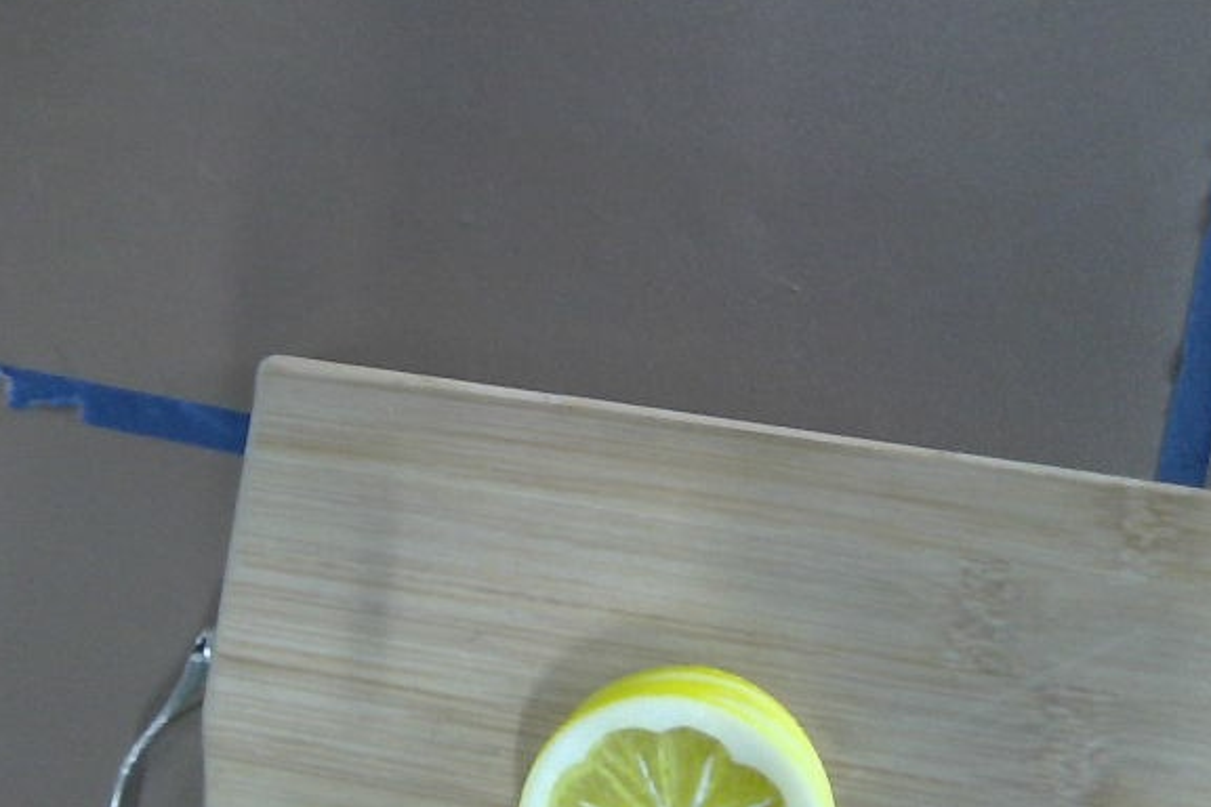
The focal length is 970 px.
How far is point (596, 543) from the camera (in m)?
0.203
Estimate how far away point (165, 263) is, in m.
0.234
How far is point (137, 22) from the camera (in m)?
0.236
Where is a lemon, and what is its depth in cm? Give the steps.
Position in the image: (678, 797)
Opposite edges: (524, 789), (829, 789)
Span in the image = 829 - 524 = 305 px
Actual span ~ 5.7 cm
Depth = focal length * actual span / span in the image = 970 * 5.7 / 305 = 18.1 cm
